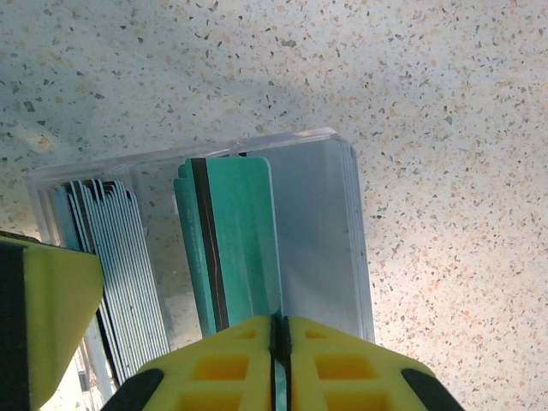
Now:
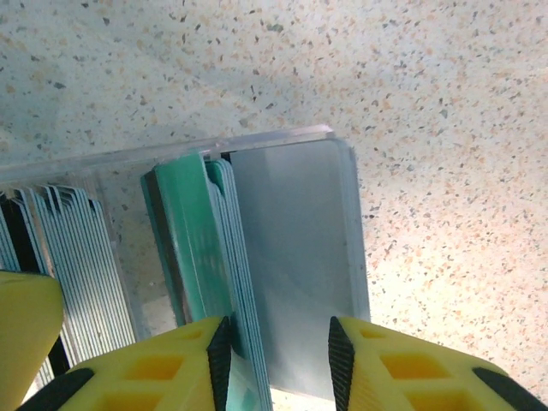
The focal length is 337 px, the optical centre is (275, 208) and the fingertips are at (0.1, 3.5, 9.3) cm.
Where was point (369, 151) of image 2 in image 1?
[376, 155]
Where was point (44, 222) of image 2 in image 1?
[89, 208]
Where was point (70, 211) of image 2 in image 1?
[111, 200]
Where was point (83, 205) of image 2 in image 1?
[121, 196]
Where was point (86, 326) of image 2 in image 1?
[120, 299]
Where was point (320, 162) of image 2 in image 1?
[326, 160]
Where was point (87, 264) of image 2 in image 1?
[123, 245]
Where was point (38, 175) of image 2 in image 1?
[81, 173]
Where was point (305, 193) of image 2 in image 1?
[311, 187]
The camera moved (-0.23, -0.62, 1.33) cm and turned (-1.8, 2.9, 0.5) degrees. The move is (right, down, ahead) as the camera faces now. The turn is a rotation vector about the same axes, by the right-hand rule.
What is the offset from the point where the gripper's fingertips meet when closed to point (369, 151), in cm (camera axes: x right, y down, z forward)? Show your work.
In image 1: (376, 155)
Lens distortion: small
With the camera's turn undone = (376, 155) rotated by (1.8, -2.9, -0.5) degrees = (358, 144)
Parallax in x = 358 - 369 = -11 px
Pixels from centre = 358 - 275 = 83 px
Depth = (focal length * move right - pixels from centre * move ahead) / parallax = (337 * (-0.23) - 83 * 1.33) / (-11) = (-77.51 - 110.39) / (-11) = -187.9 / (-11) = 17.1 cm
Right of the camera = (x - centre x) * depth / focal length = (369 - 275) * 17.1 / 337 = 4.8 cm
Down from the camera = (y - centre y) * depth / focal length = (151 - 208) * 17.1 / 337 = -2.9 cm
Offset = (right, down, depth) - fingertips = (4.8, -2.9, 17.1) - (0.1, 3.5, 9.3) = (4.7, -6.4, 7.8) cm
Between the fingers? no
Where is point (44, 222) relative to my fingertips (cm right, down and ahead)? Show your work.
In image 1: (89, 208)
Lens distortion: small
With the camera's turn undone = (89, 208) rotated by (1.8, -2.9, -0.5) degrees = (66, 199)
Parallax in y = 199 - 222 = -23 px
Pixels from centre = 199 - 208 = -9 px
Depth = (focal length * move down - pixels from centre * move ahead) / parallax = (337 * (-0.62) - (-9) * 1.33) / (-23) = (-208.94 - (-11.97)) / (-23) = -196.97 / (-23) = 8.6 cm
Right of the camera = (x - centre x) * depth / focal length = (44 - 275) * 8.6 / 337 = -5.9 cm
Down from the camera = (y - centre y) * depth / focal length = (222 - 208) * 8.6 / 337 = 0.4 cm
Offset = (right, down, depth) - fingertips = (-5.9, 0.4, 8.6) - (0.1, 3.5, 9.3) = (-6.0, -3.1, -0.7) cm
Between the fingers? no
